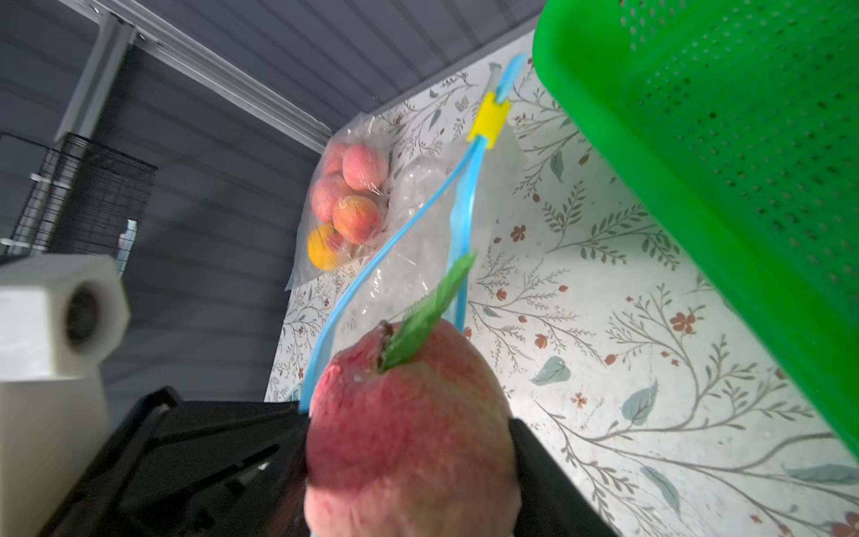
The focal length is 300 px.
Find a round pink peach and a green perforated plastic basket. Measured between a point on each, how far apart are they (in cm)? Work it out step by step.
Round pink peach: at (365, 163), depth ≈ 44.5 cm
Green perforated plastic basket: at (708, 92), depth ≈ 21.8 cm
Gap across the image ≈ 28.9 cm
Depth gap = 44.5 − 21.8 = 22.7 cm
Total distance = √(gap across the image² + depth gap²) = √(28.9² + 22.7²) = 36.7 cm
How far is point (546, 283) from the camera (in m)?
0.272
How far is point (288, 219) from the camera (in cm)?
69.9
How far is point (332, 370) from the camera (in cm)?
8.5
